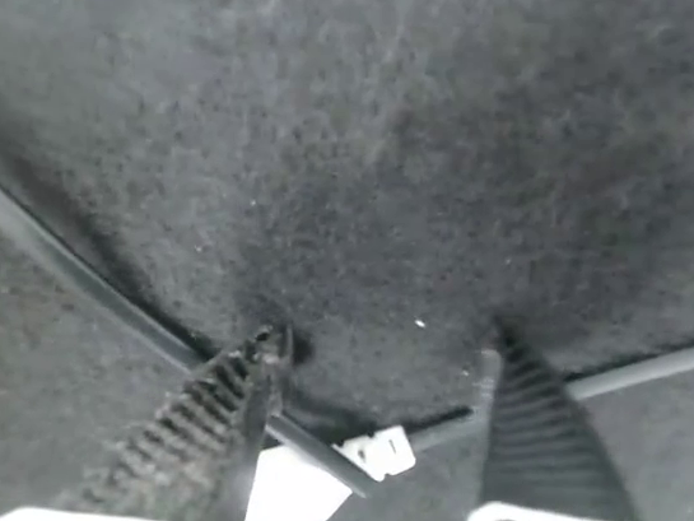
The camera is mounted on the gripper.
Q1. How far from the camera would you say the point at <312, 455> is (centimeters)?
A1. The camera is 12.2 cm from the point at <312, 455>.

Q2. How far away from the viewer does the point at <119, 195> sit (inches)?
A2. Approximately 3.5 in.

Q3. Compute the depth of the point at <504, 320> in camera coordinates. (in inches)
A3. The camera is 4.2 in from the point at <504, 320>.

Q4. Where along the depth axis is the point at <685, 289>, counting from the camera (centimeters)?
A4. Roughly 10.5 cm from the viewpoint.

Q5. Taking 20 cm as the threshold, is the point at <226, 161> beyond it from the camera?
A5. No.

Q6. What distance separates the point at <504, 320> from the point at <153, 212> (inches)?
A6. 2.5 in

